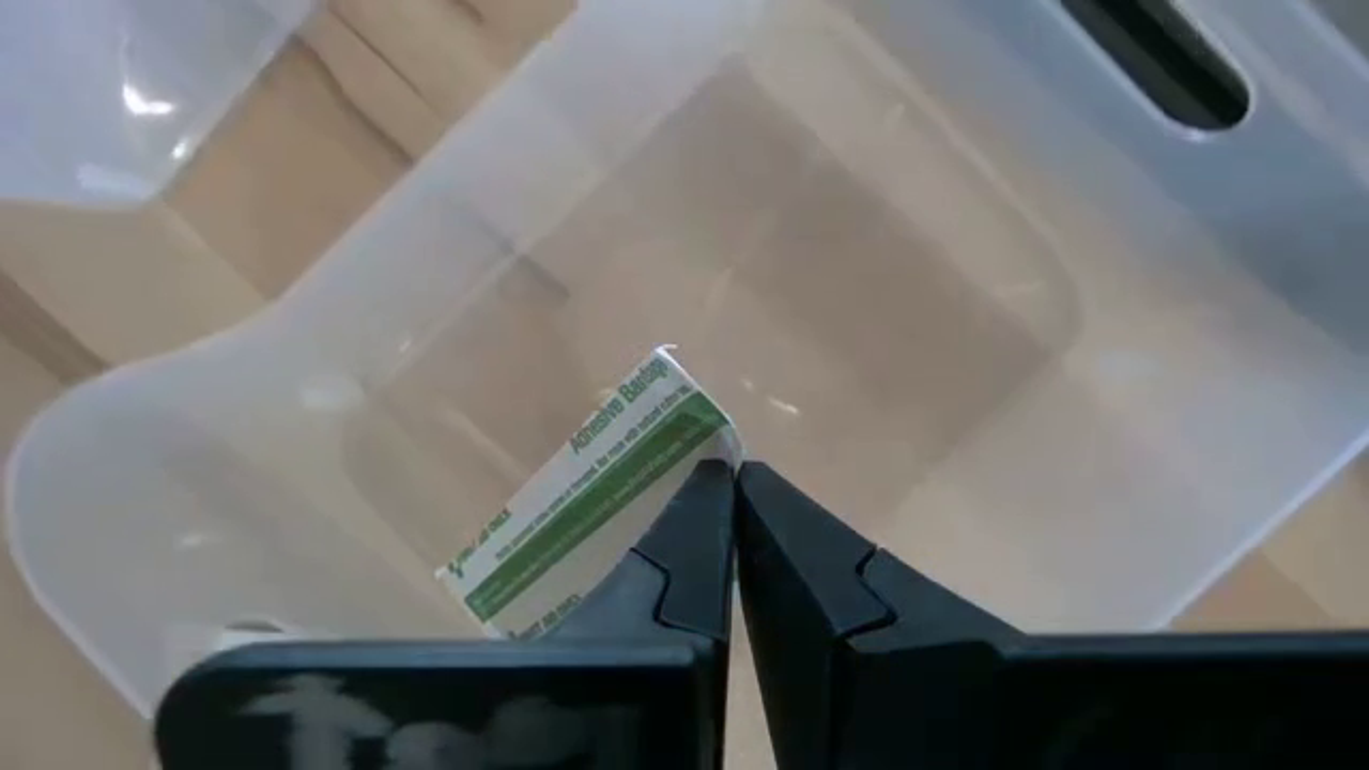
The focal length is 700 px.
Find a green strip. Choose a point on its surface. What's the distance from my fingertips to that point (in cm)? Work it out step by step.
Where the fingertips would meet: at (747, 499), depth ≈ 10.9 cm
Green strip: at (691, 420), depth ≈ 11.8 cm
Ahead = object depth − fingertip depth = 11.8 − 10.9 = 0.9 cm
Right of the fingertips ≈ -0.8 cm
Down from the fingertips ≈ -1.2 cm
Straight-line distance = √(ahead² + right² + down²) = √(0.9² + (-0.8)² + (-1.2)²) = 1.7 cm
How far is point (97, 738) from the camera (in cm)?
18.9
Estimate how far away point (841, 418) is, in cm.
18.0
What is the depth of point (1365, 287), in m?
0.18
